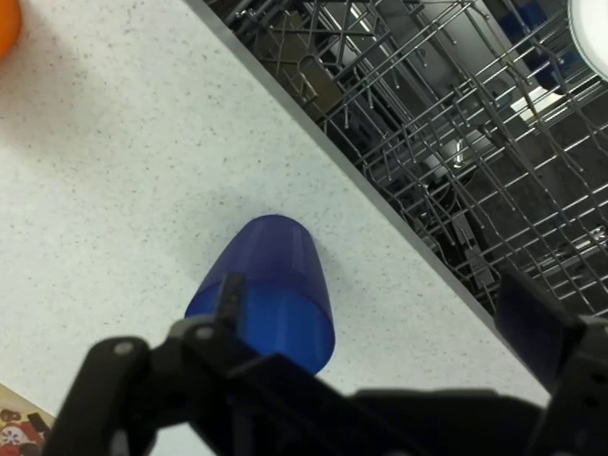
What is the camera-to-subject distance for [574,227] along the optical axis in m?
0.633

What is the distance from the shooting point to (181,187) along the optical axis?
0.280 m

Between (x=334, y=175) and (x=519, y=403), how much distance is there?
188mm

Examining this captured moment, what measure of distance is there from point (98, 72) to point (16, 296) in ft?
0.650

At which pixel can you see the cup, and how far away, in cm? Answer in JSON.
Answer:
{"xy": [284, 278], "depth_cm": 21.6}

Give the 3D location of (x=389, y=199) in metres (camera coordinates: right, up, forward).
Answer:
(0.107, 0.037, 0.598)

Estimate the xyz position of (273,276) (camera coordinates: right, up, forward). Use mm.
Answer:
(-14, -23, 216)

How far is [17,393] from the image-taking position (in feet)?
1.331

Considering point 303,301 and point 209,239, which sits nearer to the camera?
point 303,301

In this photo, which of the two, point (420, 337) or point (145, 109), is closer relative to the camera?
point (145, 109)

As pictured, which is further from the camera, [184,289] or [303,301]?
[184,289]

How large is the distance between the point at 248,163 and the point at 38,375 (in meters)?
0.284

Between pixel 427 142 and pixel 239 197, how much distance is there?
1.085ft

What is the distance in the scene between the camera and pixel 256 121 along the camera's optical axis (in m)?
0.255

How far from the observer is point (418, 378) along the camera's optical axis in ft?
1.175

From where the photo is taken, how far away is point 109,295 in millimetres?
334

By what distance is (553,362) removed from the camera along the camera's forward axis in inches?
5.10

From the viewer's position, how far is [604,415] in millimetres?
84
